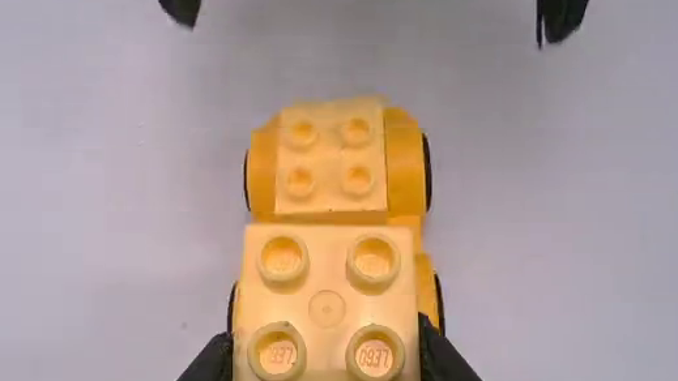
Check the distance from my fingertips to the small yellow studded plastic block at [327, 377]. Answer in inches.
From the fingertips, the distance to the small yellow studded plastic block at [327, 377] comes to 0.4 in.
